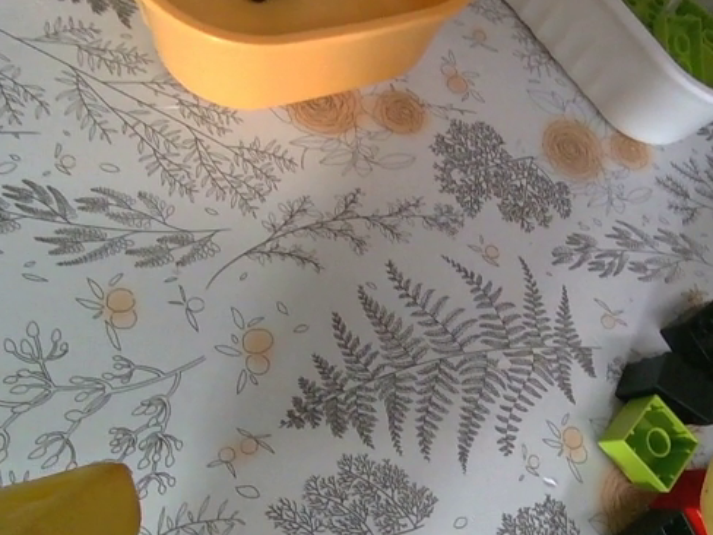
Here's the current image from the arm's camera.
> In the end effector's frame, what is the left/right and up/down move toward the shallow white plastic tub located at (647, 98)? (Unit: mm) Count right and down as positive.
[128, -25]
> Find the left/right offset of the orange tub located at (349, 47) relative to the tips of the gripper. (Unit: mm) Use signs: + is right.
-27
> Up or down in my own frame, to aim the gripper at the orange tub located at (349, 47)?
up
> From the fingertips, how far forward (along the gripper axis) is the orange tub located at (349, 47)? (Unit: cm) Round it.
19
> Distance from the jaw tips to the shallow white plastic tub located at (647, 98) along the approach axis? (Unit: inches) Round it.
10
